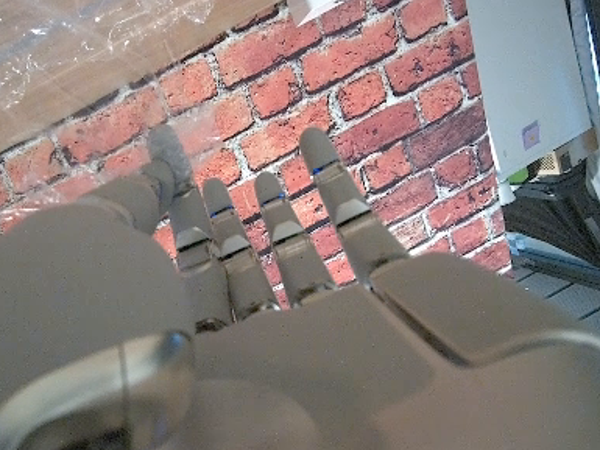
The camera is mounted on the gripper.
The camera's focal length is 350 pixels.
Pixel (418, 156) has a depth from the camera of 0.73 m.
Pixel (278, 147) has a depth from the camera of 0.63 m.
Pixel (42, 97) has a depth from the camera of 0.37 m.
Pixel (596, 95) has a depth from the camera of 1.66 m.
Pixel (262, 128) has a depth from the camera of 0.61 m.
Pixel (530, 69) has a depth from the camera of 1.57 m.
